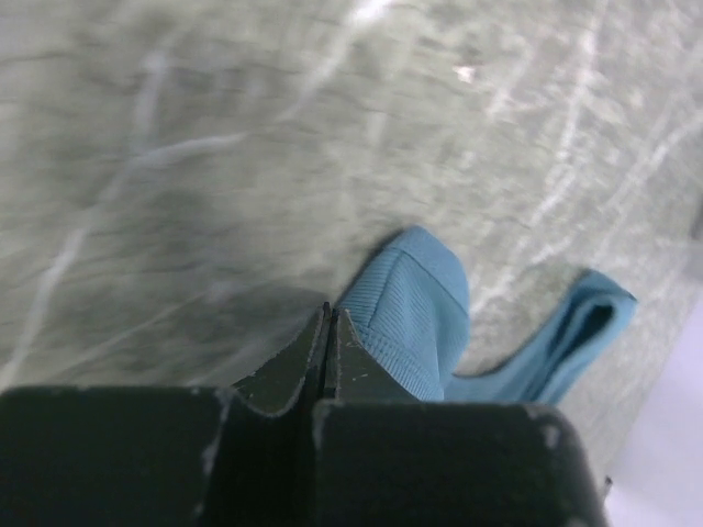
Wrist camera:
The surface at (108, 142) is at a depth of 0.100 m.
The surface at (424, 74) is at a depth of 0.150 m.
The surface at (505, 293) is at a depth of 0.243 m.
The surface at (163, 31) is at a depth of 0.099 m.
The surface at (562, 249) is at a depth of 0.268 m.
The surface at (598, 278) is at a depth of 0.297 m.
